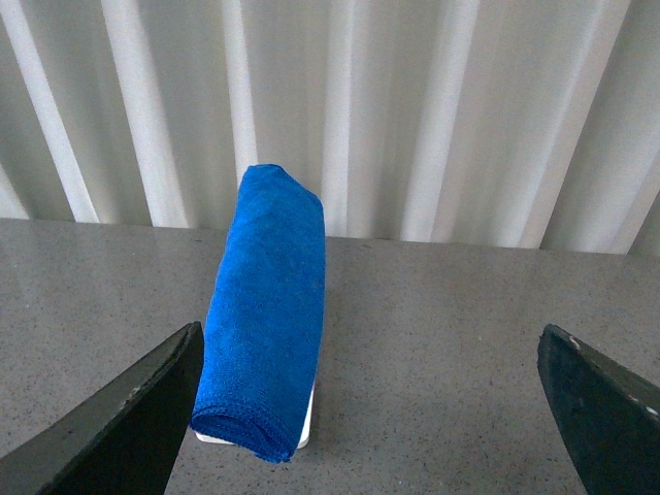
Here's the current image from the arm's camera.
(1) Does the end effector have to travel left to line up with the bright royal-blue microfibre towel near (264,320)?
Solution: Yes.
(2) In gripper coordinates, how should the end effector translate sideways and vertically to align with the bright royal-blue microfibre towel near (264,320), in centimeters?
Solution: It's 5.7 cm to the left and 12.5 cm down in the gripper's frame.
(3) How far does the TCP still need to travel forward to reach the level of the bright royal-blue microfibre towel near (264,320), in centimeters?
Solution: Something like 16.2 cm.
